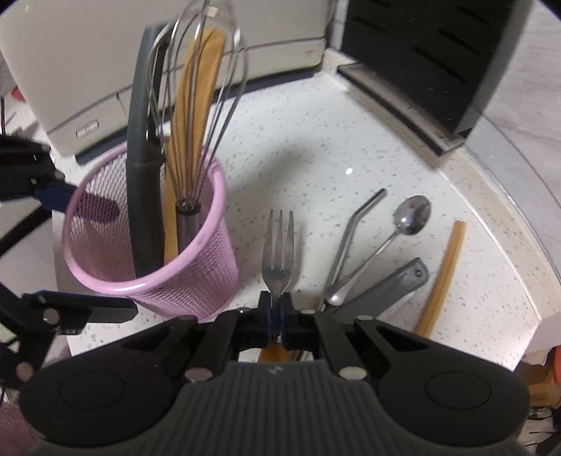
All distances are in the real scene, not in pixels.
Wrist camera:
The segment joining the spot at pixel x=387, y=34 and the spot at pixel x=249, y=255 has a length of 9.3 inches.
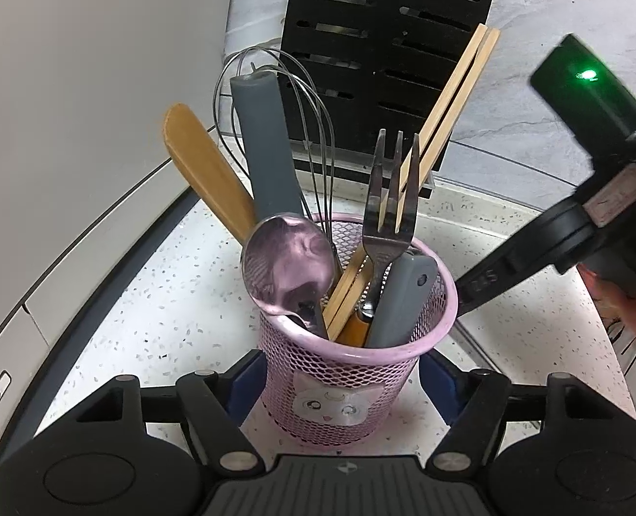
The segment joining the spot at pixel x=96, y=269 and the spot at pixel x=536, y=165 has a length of 16.4 inches.
